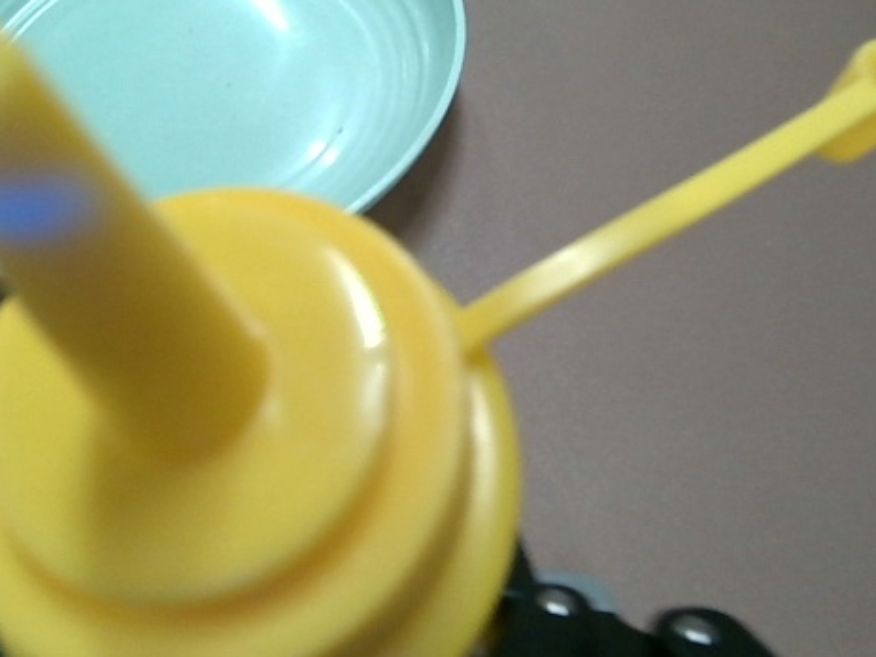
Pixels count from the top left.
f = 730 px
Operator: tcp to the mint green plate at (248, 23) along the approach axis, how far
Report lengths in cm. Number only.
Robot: 13.1
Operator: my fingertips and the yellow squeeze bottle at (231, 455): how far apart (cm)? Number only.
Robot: 12.4
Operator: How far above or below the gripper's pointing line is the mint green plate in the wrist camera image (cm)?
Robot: 13.6 up
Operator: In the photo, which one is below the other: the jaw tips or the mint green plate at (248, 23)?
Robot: the jaw tips
